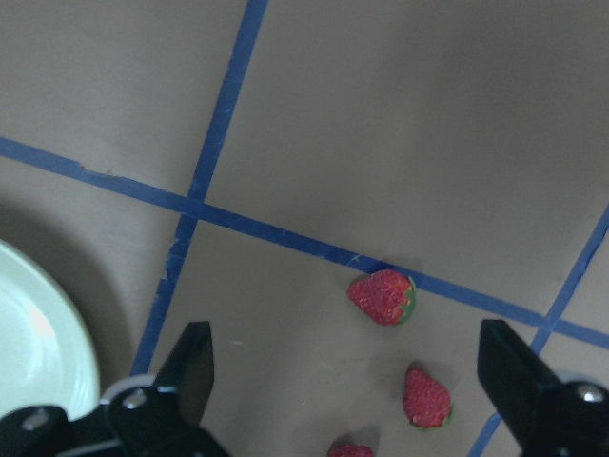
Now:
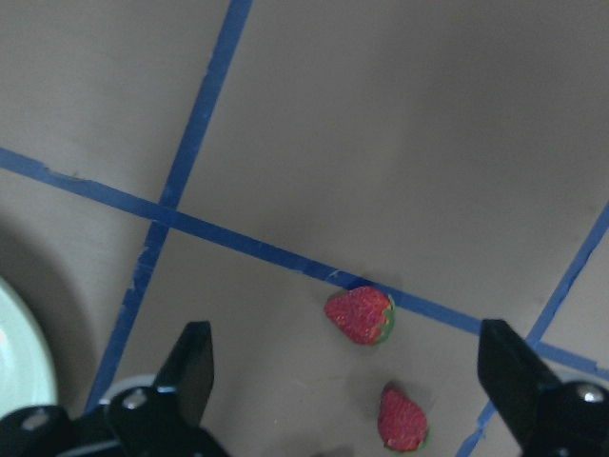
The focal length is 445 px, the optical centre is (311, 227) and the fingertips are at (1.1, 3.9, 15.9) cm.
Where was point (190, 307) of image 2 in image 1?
[219, 296]
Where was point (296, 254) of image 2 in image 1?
[318, 241]
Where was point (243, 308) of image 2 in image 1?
[269, 295]
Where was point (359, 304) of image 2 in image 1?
[380, 287]
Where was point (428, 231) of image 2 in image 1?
[444, 215]
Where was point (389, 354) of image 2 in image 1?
[412, 334]
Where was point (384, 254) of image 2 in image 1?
[403, 239]
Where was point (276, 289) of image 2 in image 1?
[300, 276]
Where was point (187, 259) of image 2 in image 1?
[216, 249]
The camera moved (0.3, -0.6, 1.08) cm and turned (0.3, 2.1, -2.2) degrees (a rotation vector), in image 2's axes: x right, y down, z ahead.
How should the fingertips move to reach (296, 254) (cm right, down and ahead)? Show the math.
In image 1: (318, 241)
Lens distortion: small
Corrected for the turn = (318, 241) rotated by (-0.3, -2.1, 2.2) degrees = (301, 243)
Shift in y = 243 - 254 = -11 px
Pixels from centre = 243 - 227 = 16 px
Depth = (focal length * move down - pixels from centre * move ahead) / shift = (445 * (-0.6) - 16 * 1.08) / (-11) = (-267 - 17.28) / (-11) = -284.28 / (-11) = 25.8 cm
Right of the camera = (x - centre x) * depth / focal length = (296 - 311) * 25.8 / 445 = -0.9 cm
Down from the camera = (y - centre y) * depth / focal length = (254 - 227) * 25.8 / 445 = 1.6 cm
Offset = (right, down, depth) - fingertips = (-0.9, 1.6, 25.8) - (1.1, 3.9, 15.9) = (-2.0, -2.3, 9.9) cm
Would closing now pinch that exact spot? no
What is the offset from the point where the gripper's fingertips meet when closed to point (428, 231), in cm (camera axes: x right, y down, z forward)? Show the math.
In image 1: (444, 215)
Lens distortion: small
Corrected for the turn = (444, 215) rotated by (-0.3, -2.1, 2.2) degrees = (427, 222)
Shift in y = 222 - 231 = -9 px, too small to triangulate
Depth by eye: about 25.5 cm
Right of the camera = (x - centre x) * depth / focal length = (428 - 311) * 25.5 / 445 = 6.7 cm
Down from the camera = (y - centre y) * depth / focal length = (231 - 227) * 25.5 / 445 = 0.2 cm
Offset = (right, down, depth) - fingertips = (6.7, 0.2, 25.5) - (1.1, 3.9, 15.9) = (5.6, -3.7, 9.6) cm
Would closing now pinch that exact spot? no
